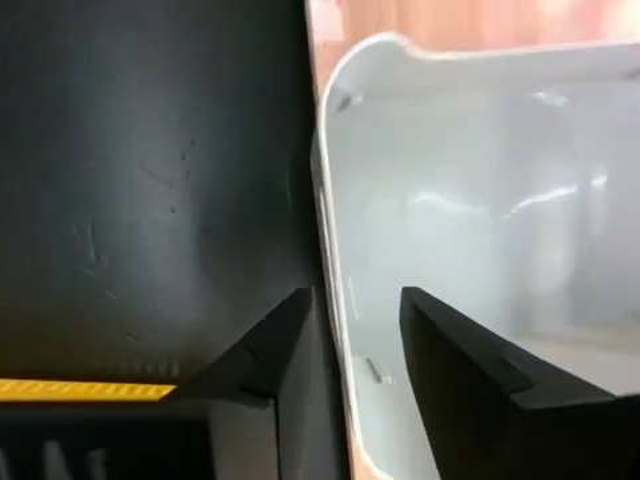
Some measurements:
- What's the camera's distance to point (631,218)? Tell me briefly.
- The photo places point (631,218) at a depth of 27.8 centimeters.
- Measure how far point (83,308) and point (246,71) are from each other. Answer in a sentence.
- Point (246,71) lies at a distance from point (83,308) of about 16.0 centimeters.
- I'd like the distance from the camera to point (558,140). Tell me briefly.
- Point (558,140) is at a depth of 26.6 centimeters.
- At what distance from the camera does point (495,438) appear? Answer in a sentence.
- In this image, the depth of point (495,438) is roughly 6.1 centimeters.
